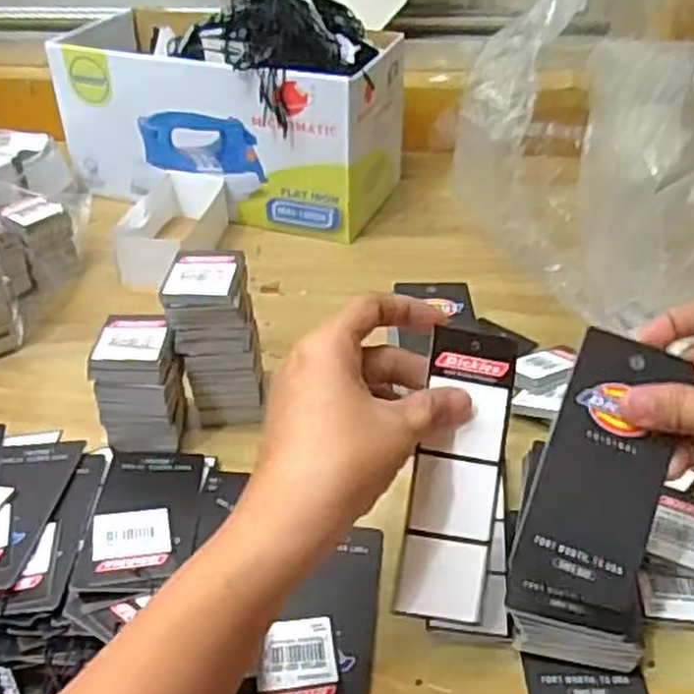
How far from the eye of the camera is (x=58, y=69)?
64.8 cm

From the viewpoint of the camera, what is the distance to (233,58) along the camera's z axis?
1.915 feet

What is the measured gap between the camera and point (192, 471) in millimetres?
415

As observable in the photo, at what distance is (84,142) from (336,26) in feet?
0.814

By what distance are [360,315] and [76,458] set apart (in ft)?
0.640

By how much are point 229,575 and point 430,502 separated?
0.104 metres

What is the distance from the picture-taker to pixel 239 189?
25.72 inches

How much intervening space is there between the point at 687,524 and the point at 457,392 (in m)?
0.152

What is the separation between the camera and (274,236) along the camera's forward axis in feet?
2.164

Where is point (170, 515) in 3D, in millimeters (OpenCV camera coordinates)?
(-85, 81, 377)

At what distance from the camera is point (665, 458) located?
0.332 metres

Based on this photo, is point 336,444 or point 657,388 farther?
point 657,388

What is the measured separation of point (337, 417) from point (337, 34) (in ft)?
1.351

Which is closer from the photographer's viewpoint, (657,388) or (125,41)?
(657,388)

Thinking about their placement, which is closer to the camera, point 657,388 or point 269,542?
point 269,542

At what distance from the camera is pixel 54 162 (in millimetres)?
675

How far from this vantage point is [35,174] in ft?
2.148

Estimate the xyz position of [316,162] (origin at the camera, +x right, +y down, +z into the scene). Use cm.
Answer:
(-2.4, -14.3, 61.3)

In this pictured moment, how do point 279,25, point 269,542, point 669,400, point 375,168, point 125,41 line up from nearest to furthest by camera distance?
point 269,542, point 669,400, point 279,25, point 375,168, point 125,41

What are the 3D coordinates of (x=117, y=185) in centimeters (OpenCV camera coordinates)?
(-20.4, -14.4, 69.7)

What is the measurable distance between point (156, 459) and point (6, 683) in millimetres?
140

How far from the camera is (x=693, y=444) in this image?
33.8 centimetres

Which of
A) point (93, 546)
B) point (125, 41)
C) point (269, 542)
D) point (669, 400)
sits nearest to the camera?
point (269, 542)
